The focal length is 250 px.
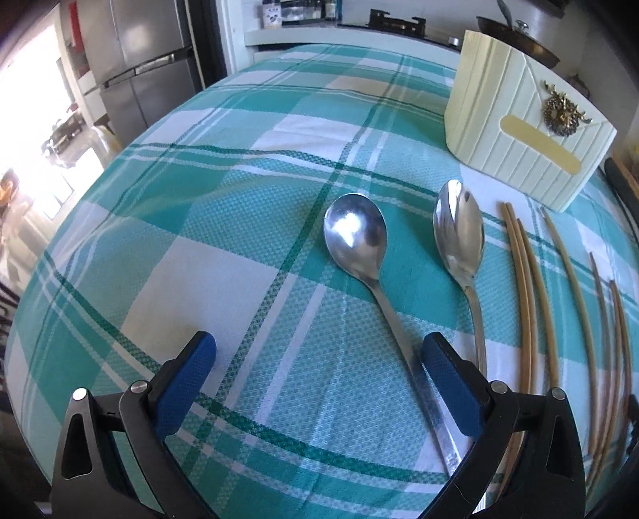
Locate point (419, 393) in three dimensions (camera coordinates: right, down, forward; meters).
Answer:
(0.048, 0.061, 0.097)

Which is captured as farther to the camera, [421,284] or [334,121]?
[334,121]

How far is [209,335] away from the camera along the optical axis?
103 millimetres

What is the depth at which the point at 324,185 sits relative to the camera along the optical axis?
0.534 ft

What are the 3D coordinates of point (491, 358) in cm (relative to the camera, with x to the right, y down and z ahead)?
(9.5, 5.1, 10.2)

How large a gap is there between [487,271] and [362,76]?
34.3cm

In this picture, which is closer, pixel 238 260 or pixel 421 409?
pixel 421 409

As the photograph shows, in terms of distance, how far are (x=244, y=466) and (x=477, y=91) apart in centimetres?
28.2

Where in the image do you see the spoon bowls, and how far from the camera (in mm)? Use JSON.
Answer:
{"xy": [356, 236], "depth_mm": 124}

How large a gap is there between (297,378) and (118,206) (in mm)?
206

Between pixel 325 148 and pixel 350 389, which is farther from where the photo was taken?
pixel 325 148

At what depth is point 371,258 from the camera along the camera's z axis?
125mm

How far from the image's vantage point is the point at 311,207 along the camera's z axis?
0.153m

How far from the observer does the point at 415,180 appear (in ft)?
0.551

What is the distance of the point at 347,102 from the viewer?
0.237 metres

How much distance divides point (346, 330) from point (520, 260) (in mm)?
133

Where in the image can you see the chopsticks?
(618, 359)

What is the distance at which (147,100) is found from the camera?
680 mm

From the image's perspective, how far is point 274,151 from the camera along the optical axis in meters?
0.185
